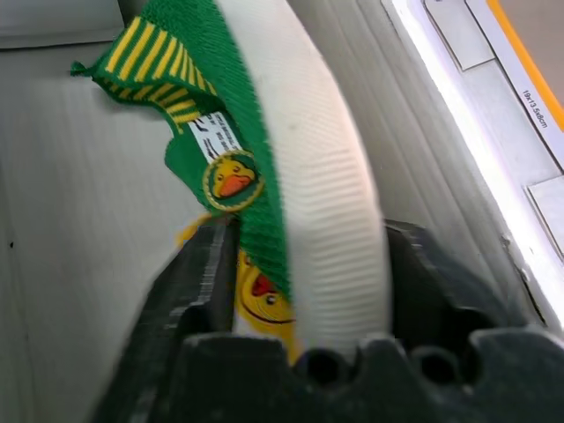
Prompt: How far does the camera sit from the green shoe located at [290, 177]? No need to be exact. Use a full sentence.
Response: In camera coordinates, the green shoe located at [290, 177] has a depth of 0.07 metres.

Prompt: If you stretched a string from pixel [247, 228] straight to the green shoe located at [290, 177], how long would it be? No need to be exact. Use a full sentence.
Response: In the real scene, pixel [247, 228] and the green shoe located at [290, 177] are separated by 0.03 metres, point to point.

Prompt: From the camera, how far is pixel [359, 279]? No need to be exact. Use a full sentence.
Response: Pixel [359, 279] is at a depth of 0.07 metres.

